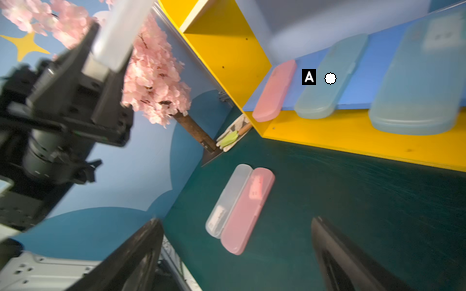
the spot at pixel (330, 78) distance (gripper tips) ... 0.344 m
